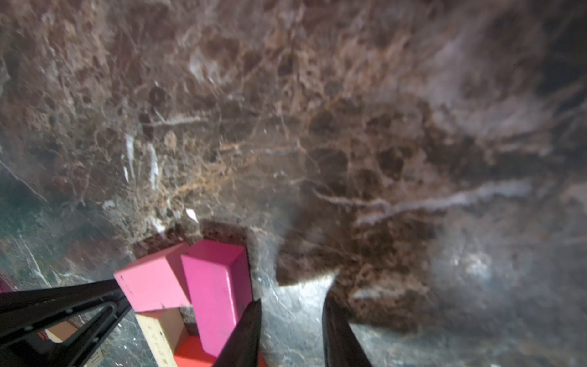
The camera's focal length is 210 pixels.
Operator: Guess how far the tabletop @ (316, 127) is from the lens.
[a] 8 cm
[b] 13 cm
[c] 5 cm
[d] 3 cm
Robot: a
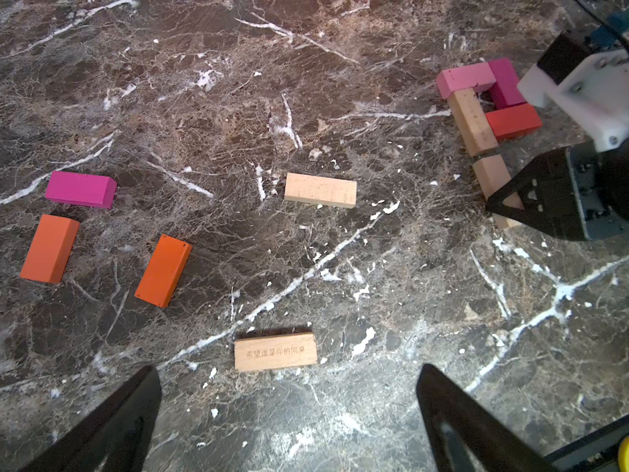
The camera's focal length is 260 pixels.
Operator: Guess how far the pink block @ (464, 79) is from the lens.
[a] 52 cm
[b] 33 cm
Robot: b
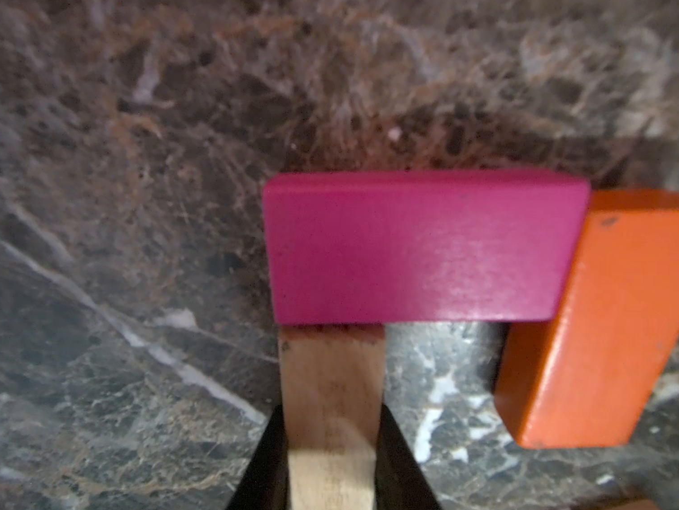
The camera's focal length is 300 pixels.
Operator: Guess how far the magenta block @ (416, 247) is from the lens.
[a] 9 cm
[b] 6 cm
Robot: b
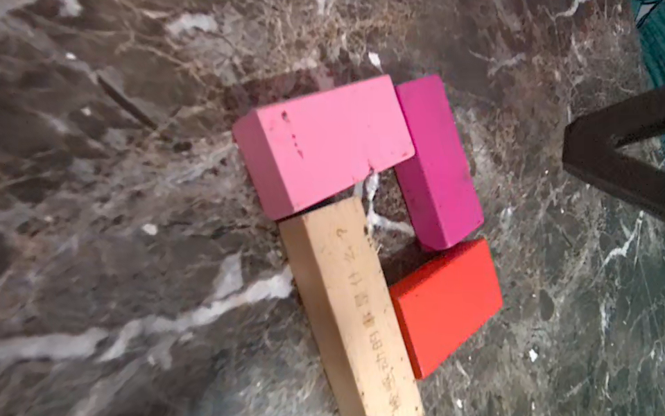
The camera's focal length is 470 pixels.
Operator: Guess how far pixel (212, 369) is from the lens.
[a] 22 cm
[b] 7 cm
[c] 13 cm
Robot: c
